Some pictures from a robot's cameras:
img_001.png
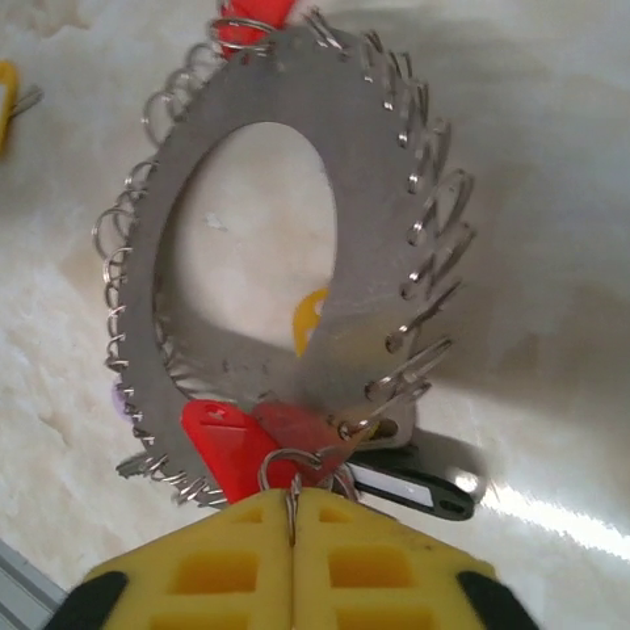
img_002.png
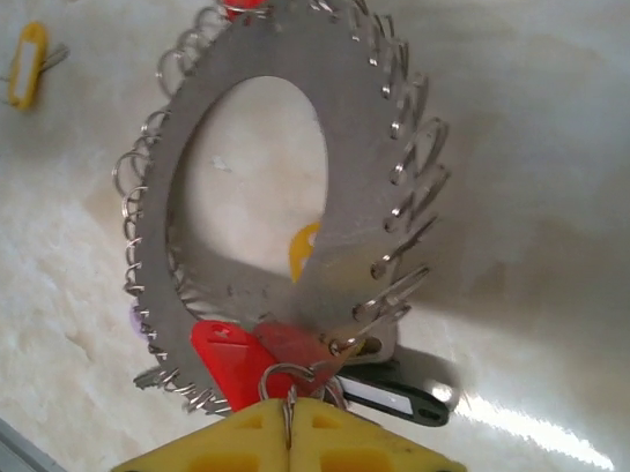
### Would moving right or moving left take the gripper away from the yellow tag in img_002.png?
Right

